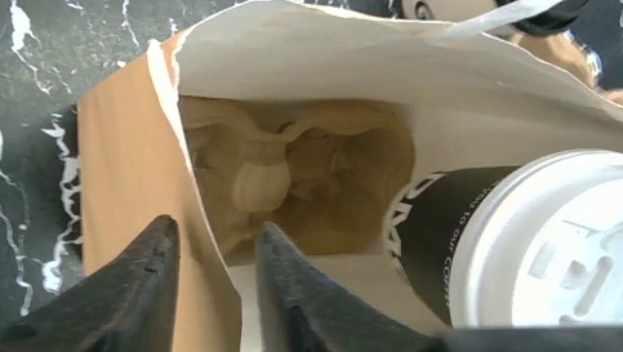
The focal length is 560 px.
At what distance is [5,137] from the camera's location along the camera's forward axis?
0.33 m

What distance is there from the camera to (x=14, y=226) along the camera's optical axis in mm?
333

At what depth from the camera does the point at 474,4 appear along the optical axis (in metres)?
0.40

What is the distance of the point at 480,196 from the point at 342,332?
124 mm

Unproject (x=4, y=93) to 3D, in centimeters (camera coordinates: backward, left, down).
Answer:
(-32.3, 19.2, -5.2)

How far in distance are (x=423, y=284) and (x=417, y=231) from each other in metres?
0.02

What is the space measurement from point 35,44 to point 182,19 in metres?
0.10

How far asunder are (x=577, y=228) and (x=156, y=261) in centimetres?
12.2

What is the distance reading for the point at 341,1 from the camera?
17.29 inches

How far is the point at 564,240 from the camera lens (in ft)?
0.56

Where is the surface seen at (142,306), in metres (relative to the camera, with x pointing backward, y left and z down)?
(-0.085, 0.026, 0.020)

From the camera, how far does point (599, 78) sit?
59.0 centimetres

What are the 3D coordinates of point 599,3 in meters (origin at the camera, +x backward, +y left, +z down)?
(-0.582, -0.276, -0.168)

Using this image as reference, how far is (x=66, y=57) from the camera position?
340 millimetres

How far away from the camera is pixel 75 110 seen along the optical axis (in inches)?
13.65

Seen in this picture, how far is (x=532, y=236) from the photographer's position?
16.8 cm

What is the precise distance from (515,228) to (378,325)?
0.340 feet

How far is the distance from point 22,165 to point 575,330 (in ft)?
1.17

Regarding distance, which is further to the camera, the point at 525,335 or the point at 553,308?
the point at 553,308
